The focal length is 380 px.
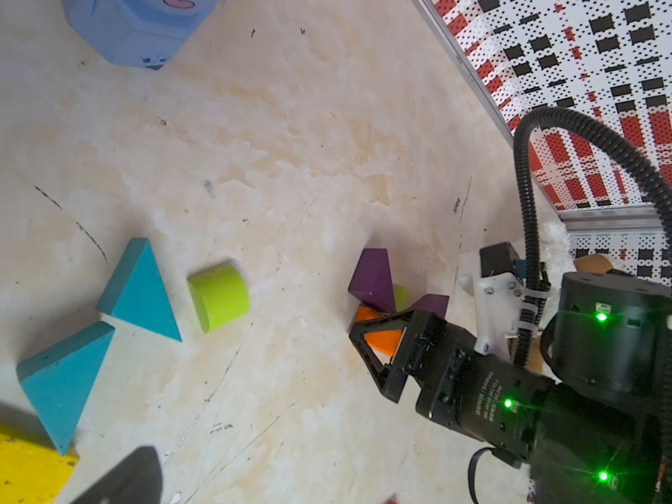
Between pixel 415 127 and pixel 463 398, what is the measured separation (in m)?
0.264

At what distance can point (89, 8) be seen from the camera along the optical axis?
186 mm

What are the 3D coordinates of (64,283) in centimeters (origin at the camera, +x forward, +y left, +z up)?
(20.6, 14.3, -1.6)

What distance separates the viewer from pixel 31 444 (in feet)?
0.609

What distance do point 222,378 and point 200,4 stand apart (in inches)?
8.22

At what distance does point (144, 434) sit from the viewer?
0.233 m

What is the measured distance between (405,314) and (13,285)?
0.783 feet

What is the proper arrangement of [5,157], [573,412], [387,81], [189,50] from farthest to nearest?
[387,81] > [189,50] > [573,412] > [5,157]

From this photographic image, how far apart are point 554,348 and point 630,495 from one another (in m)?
0.075

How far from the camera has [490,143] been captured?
531mm

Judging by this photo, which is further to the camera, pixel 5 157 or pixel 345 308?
pixel 345 308

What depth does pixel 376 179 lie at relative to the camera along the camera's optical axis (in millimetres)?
372

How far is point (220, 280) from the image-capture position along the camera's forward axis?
251mm

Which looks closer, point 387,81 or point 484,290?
point 484,290

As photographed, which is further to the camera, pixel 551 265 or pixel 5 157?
pixel 551 265

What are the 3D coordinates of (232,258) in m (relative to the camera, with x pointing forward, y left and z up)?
(0.270, 0.072, -0.004)

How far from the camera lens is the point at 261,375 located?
288 mm

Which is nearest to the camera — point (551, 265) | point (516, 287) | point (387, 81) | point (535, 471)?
point (535, 471)

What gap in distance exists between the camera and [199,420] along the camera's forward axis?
25.6 cm

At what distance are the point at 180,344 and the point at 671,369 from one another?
10.50 inches

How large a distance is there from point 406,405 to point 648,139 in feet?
1.702

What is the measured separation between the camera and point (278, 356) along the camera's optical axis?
0.298 m

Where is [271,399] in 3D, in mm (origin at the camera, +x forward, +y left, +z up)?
(294, 49, -105)
